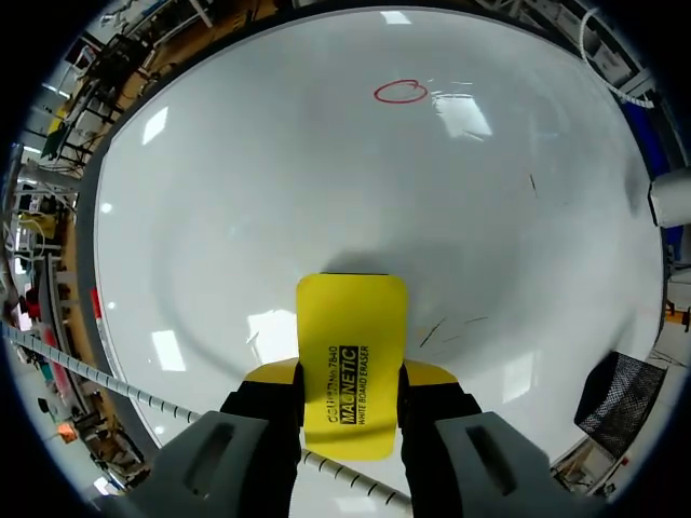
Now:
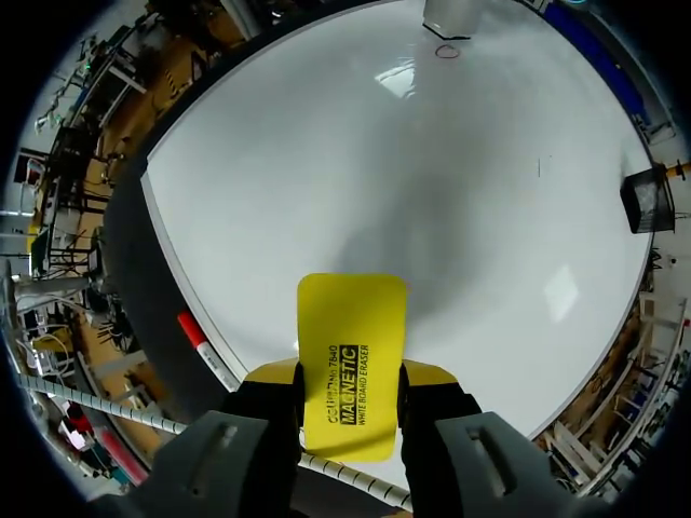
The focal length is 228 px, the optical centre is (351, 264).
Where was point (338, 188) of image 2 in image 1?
[165, 263]
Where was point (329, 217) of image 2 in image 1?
[156, 285]
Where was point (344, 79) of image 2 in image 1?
[227, 123]
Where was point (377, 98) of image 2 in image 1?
[234, 162]
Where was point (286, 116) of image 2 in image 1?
[168, 160]
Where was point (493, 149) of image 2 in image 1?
hidden
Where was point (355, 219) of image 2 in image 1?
[168, 298]
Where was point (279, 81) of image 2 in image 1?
[189, 109]
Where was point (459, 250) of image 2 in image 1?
[238, 377]
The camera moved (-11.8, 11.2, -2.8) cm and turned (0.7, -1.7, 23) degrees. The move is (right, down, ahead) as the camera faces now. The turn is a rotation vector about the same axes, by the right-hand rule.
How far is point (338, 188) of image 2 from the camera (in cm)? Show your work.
Match in image 1: (165, 263)
Lens distortion: too large to triangulate
Depth ≈ 16.4 cm
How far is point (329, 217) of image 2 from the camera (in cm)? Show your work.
Match in image 1: (156, 285)
Lens distortion: too large to triangulate
Depth ≈ 16.5 cm
